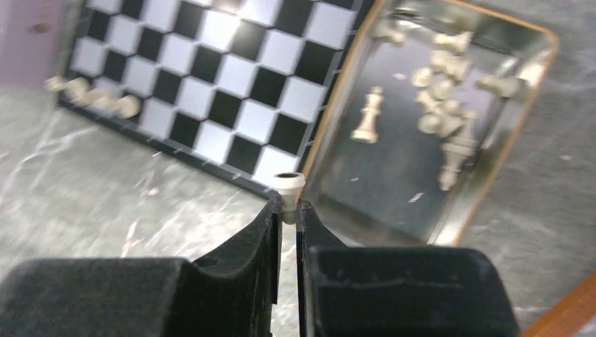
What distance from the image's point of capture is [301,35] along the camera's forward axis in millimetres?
257

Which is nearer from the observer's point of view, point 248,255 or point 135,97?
point 248,255

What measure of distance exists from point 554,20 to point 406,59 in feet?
0.363

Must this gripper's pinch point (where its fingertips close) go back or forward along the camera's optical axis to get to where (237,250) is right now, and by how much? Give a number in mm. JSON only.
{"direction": "back", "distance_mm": 62}

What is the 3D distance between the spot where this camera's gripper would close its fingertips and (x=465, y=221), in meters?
0.131

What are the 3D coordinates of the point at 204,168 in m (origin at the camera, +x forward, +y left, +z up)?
(0.283, 0.092, -0.002)

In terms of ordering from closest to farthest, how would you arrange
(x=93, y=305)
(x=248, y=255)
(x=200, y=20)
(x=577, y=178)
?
(x=93, y=305) < (x=248, y=255) < (x=577, y=178) < (x=200, y=20)

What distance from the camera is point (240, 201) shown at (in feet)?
0.968

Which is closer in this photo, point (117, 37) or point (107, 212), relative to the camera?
point (117, 37)

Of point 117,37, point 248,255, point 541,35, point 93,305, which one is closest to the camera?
point 93,305

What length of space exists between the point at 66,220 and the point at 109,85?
0.546 feet

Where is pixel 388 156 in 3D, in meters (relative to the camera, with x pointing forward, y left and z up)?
(0.261, -0.073, 0.009)

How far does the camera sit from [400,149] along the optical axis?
0.847ft

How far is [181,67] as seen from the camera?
28.2 cm

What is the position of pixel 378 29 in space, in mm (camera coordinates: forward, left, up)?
(249, -62, 113)

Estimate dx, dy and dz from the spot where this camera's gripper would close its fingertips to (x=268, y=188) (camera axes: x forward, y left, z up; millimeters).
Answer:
(122, 26, 0)

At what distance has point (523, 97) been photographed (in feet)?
0.669

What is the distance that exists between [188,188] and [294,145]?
122 mm

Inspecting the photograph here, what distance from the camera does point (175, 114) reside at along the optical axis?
11.26 inches

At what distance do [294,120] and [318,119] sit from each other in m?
0.021

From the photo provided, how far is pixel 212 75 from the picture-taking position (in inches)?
10.86

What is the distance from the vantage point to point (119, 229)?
1.075ft

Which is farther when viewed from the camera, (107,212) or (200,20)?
(107,212)

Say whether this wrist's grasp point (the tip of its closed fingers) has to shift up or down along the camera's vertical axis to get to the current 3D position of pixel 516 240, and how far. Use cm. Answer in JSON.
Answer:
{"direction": "down", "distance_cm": 4.1}

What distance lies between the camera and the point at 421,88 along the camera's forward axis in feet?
0.823

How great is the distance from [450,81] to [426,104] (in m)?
0.026

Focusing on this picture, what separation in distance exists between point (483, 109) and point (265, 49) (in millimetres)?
187
